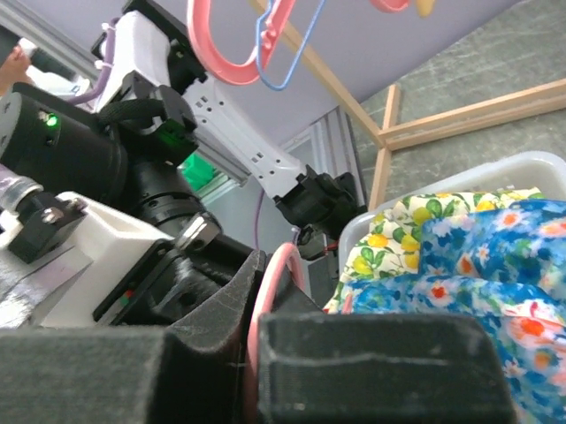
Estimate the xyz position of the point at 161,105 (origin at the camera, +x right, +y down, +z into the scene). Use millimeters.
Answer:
(-85, -75, 268)

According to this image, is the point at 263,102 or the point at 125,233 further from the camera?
the point at 263,102

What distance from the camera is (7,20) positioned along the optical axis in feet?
2.131

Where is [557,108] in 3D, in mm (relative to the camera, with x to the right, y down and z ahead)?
(366, -138, 504)

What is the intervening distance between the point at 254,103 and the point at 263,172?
13.11 inches

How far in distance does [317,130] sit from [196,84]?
15.68 inches

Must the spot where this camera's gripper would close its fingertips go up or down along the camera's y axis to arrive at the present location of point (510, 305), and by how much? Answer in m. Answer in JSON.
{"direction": "down", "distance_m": 0.048}

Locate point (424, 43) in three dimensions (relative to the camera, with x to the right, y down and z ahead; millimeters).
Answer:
(267, -317, 714)

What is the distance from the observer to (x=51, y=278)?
13.0 centimetres

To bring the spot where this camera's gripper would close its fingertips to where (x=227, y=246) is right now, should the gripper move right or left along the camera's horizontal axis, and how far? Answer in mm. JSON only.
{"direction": "left", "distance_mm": 22}

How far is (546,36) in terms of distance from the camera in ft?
1.874

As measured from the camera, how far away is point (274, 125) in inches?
34.29

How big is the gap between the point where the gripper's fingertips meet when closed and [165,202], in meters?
0.103

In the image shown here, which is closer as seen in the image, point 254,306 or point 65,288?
point 254,306

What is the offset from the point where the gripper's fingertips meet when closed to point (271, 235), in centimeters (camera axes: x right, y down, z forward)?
(-1.9, 2.9, 63.1)

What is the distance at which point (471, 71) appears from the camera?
635 millimetres

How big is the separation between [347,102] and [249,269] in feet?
1.702

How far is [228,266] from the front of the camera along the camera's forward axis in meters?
0.194

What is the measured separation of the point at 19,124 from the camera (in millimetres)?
177

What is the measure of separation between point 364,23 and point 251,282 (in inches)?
27.76

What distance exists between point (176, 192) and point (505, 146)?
487mm

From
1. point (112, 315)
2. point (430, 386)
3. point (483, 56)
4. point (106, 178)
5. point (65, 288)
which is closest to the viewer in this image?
point (430, 386)

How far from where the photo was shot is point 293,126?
0.877m

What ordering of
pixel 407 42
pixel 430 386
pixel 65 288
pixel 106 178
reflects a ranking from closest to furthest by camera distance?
pixel 430 386, pixel 65 288, pixel 106 178, pixel 407 42

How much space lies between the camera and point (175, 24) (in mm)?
459

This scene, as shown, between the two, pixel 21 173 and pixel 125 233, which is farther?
pixel 21 173

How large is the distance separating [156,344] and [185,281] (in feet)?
0.418
